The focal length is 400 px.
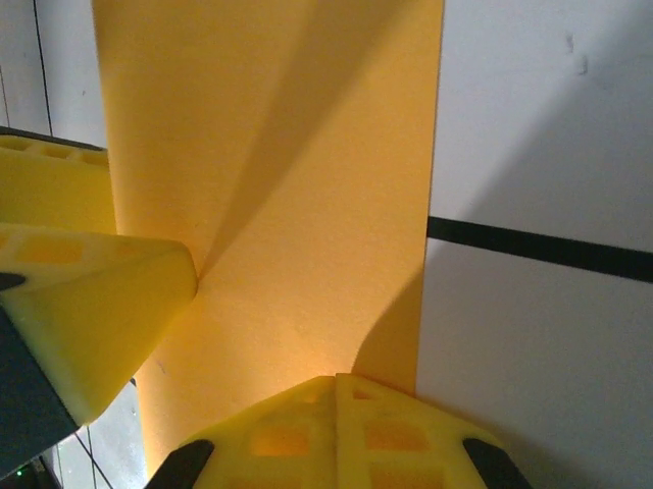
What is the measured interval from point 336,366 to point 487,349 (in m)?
0.036

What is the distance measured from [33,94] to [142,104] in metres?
0.178

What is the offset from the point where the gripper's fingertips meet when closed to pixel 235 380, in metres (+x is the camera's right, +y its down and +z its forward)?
(-0.028, 0.003, 0.021)

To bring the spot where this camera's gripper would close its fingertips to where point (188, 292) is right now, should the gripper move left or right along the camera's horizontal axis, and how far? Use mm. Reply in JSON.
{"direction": "left", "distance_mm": 38}

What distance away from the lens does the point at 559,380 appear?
62 mm

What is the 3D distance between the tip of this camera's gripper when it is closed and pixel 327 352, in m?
0.010

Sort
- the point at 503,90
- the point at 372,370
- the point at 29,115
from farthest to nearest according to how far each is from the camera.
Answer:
the point at 29,115 → the point at 372,370 → the point at 503,90

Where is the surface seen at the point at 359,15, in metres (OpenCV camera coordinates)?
(0.006, -0.043, 0.073)

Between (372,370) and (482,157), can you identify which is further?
(372,370)

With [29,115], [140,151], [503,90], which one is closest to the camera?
[503,90]

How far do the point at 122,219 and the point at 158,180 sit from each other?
2.0 centimetres

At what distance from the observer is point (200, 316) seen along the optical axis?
4.56 inches

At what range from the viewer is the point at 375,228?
0.080 m

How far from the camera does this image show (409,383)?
0.081 m

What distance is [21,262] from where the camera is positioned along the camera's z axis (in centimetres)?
7.4

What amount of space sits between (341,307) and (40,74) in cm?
22.9

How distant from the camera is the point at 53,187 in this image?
120 mm

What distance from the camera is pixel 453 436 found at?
6.3 cm

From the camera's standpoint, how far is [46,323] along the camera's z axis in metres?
0.068

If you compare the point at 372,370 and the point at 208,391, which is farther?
the point at 208,391

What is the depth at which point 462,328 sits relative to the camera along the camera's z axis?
72 mm

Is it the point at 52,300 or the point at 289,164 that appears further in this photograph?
the point at 289,164

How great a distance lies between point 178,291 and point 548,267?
0.263 feet

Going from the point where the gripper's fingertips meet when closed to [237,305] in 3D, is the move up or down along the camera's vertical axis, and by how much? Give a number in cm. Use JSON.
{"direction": "up", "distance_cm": 1.9}

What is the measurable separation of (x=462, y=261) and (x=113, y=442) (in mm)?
248

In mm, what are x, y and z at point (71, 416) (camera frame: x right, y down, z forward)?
(-50, 33, 78)

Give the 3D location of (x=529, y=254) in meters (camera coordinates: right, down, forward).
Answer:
(0.031, 0.001, 0.062)
